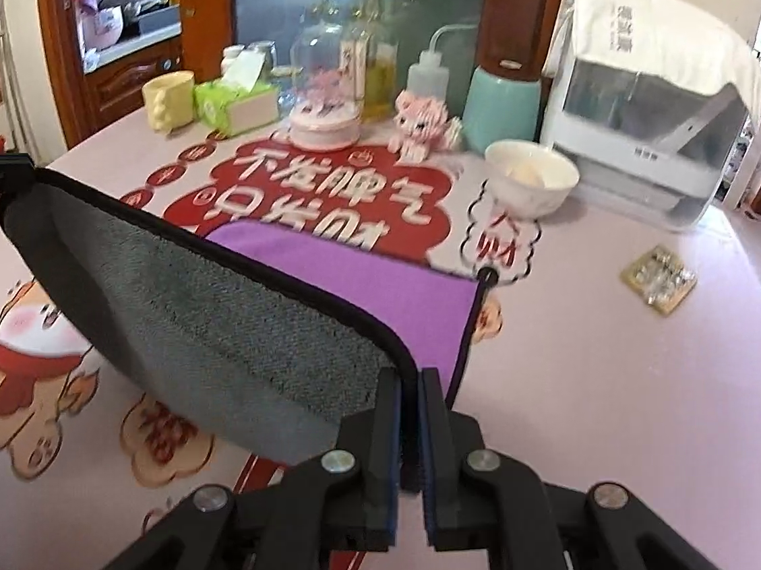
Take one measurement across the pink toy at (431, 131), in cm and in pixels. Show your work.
Physical size: about 9.0 cm
Edges: (396, 125), (459, 136)
Size in the image = sqrt((459 - 396)^2 + (136 - 125)^2) = 64 px
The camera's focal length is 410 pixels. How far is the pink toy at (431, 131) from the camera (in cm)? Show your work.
Depth = focal length * physical size / size in the image = 410 * 9.0 / 64 = 57.7 cm
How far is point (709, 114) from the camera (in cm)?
37.2
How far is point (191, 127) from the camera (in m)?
0.612
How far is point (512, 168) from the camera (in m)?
0.485
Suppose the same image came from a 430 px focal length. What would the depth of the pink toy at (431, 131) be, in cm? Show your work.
Depth = focal length * physical size / size in the image = 430 * 9.0 / 64 = 60.5 cm
